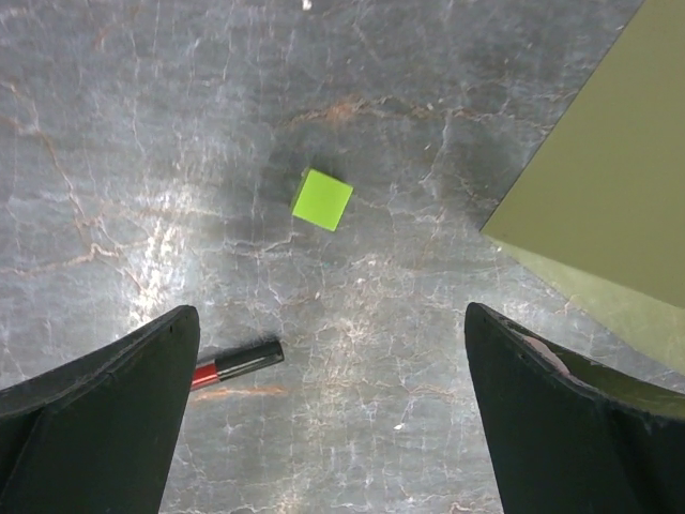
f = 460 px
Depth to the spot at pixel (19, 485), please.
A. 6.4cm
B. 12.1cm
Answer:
A
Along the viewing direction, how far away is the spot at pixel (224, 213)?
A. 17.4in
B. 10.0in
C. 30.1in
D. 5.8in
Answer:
B
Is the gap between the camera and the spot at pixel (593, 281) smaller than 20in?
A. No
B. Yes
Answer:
B
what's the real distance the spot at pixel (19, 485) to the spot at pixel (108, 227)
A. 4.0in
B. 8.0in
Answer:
B
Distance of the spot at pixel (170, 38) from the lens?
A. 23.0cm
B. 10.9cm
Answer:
A
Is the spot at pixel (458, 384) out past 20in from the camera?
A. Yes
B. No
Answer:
B
